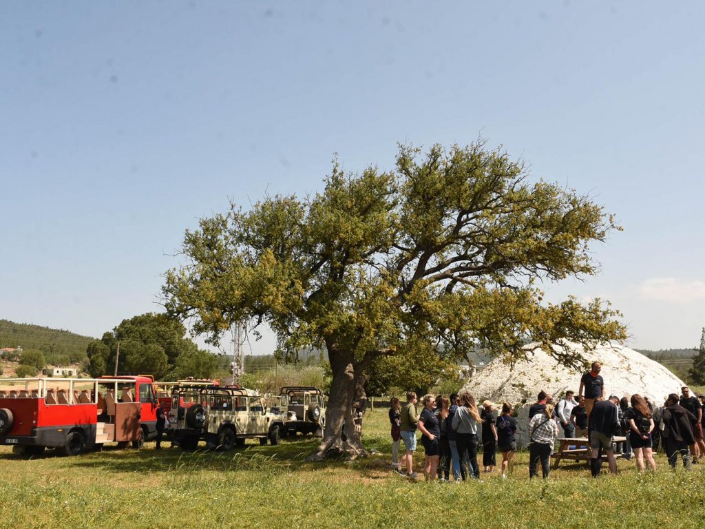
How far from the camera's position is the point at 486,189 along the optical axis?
19.2 meters

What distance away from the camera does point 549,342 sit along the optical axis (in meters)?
17.5

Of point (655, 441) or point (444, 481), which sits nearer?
point (444, 481)

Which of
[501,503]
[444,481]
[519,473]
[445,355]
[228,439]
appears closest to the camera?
[501,503]

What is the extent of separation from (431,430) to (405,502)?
3575mm

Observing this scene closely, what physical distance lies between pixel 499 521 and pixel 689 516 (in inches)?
101

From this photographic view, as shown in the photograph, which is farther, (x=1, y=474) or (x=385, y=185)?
(x=385, y=185)

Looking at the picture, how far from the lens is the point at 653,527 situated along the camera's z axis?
834 cm

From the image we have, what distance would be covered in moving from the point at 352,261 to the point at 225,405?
7870 mm

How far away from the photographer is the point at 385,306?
17.3 m

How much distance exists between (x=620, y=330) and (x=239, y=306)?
413 inches

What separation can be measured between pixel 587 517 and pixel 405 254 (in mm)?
12209

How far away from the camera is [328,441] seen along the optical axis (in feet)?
62.6

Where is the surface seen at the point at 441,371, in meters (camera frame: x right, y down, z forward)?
(2.94, 3.53, 21.05)

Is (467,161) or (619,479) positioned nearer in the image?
(619,479)

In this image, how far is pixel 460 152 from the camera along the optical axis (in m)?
19.3

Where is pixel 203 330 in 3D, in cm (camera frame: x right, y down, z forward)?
(-427, 190, 1828)

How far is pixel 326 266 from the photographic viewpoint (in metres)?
20.1

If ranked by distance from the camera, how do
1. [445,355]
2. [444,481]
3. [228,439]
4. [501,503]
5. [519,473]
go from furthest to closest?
[228,439], [445,355], [519,473], [444,481], [501,503]

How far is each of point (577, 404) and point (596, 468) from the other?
5.10 metres

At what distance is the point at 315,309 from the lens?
18109 mm

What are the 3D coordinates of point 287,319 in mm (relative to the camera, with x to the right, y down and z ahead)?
(-1926, 1640, 18875)

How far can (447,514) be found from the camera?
941 cm
